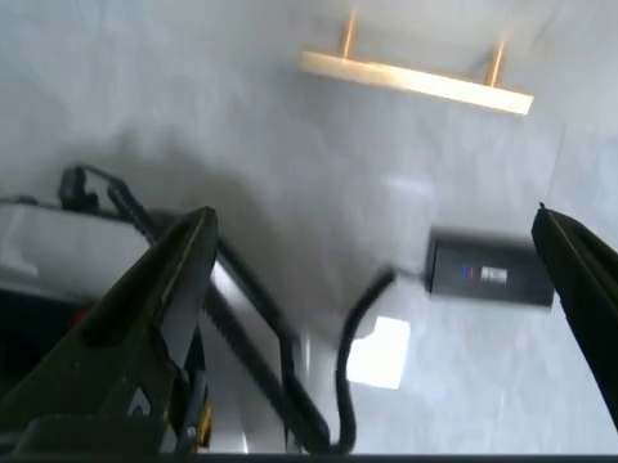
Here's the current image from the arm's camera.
Question: For this image, determine the depth of the spot at (501, 140). Tell me briefly.
Answer: Along the camera's viewing axis, the spot at (501, 140) is 27 inches out.

Question: For this image, determine the depth of the spot at (568, 127). Tell me briefly.
Answer: Along the camera's viewing axis, the spot at (568, 127) is 27 inches out.

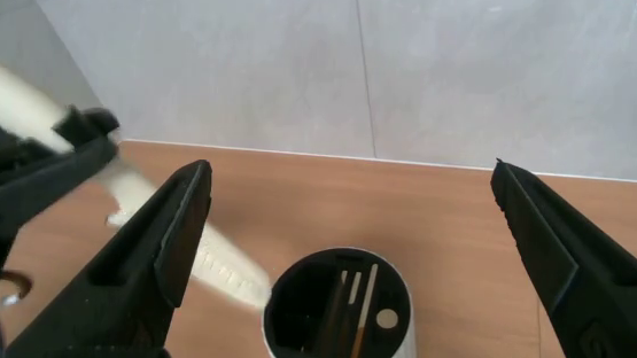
Question: For this image, determine the depth of the spot at (335, 49). Tell me briefly.
Answer: Along the camera's viewing axis, the spot at (335, 49) is 27 inches out.

Question: For this image, determine the depth of the spot at (551, 96). Tell me briefly.
Answer: Along the camera's viewing axis, the spot at (551, 96) is 23 inches out.

